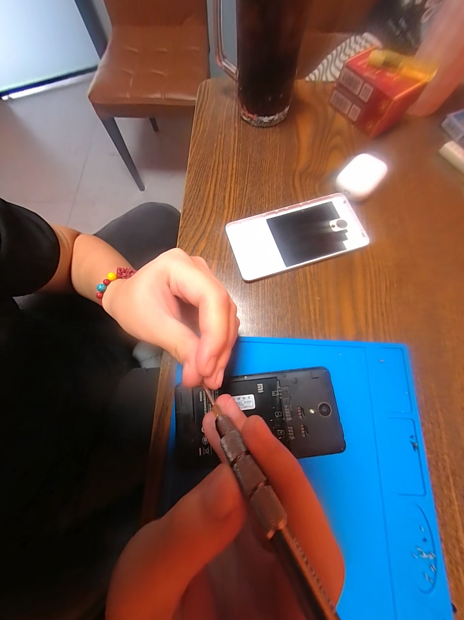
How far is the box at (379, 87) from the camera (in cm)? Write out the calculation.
Endpoints: (399, 55), (345, 117)
True span ≈ 10.7 cm
Span in the image = √((399 − 345)² + (117 − 55)²) = 82 px
Focal length ≈ 210 px
Distance = focal length × true span ÷ span in the image = 210 × 10.7 ÷ 82 = 27.4 cm
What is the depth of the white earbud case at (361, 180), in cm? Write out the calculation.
Endpoints: (377, 157), (345, 195)
True span ≈ 6.1 cm
Span in the image = √((377 − 345)² + (195 − 157)²) = 50 px
Distance = focal length × true span ÷ span in the image = 210 × 6.1 ÷ 50 = 25.6 cm
